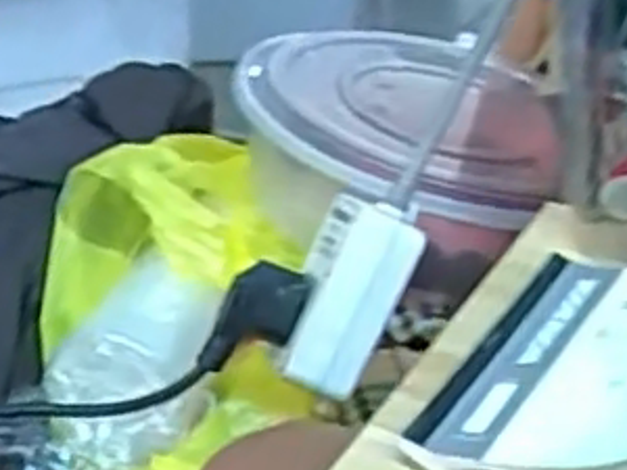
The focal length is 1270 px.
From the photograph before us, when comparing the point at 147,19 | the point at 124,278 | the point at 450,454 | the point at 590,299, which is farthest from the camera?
the point at 147,19

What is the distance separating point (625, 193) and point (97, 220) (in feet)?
0.885

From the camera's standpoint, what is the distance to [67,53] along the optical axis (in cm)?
115.0

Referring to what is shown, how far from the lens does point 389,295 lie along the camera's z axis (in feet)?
1.849

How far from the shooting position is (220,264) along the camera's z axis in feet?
2.085

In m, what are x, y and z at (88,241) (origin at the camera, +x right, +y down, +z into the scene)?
(-0.116, 0.003, 0.651)

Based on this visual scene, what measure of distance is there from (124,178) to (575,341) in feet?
0.866

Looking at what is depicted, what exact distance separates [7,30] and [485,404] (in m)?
0.789

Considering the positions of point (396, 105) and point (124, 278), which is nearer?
point (124, 278)

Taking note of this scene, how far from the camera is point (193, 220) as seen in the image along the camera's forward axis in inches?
24.80

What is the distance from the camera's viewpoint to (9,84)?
1.173 meters

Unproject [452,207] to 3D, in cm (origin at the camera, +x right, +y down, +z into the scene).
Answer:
(6.9, -1.3, 63.0)

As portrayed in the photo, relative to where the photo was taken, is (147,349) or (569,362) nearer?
(569,362)

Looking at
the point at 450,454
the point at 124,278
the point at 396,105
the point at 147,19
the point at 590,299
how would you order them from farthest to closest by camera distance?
the point at 147,19 → the point at 396,105 → the point at 124,278 → the point at 590,299 → the point at 450,454

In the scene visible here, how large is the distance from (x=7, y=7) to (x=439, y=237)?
0.585m

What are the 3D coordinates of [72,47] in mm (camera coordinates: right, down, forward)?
(-218, -170, 1144)

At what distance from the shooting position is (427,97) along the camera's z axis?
2.429 ft

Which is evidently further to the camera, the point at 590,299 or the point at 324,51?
the point at 324,51

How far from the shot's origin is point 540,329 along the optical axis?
0.500m

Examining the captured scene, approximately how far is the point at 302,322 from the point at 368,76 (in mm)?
220

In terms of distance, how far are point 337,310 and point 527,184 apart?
5.58 inches

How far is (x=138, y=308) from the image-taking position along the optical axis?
619 mm

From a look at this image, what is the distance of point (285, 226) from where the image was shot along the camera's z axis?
70.9 centimetres
